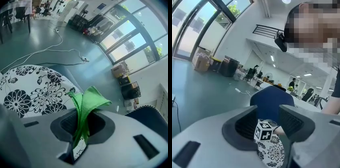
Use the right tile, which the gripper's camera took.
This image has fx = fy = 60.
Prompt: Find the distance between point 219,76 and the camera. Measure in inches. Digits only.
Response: 89.3

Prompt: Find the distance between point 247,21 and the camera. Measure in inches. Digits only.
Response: 92.0

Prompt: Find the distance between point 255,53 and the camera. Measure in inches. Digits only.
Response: 197.2

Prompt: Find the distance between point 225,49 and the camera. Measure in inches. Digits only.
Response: 104.5

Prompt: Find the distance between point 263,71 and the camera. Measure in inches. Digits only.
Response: 289.3

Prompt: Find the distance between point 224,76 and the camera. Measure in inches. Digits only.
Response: 101.1

